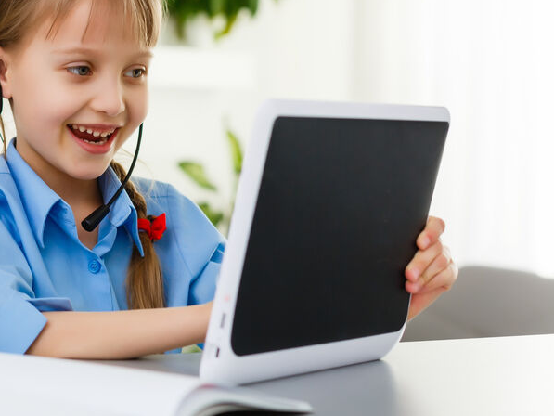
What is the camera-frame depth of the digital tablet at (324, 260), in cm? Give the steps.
Opposite edges: (355, 104), (297, 375)
True size across the line of sight ≈ 20.2 cm
Apparent size = √((355 − 297)² + (375 − 104)²) = 277 px
Focal length ≈ 2040 px
Distance = focal length × true size ÷ apparent size = 2040 × 20.2 ÷ 277 = 148.8 cm
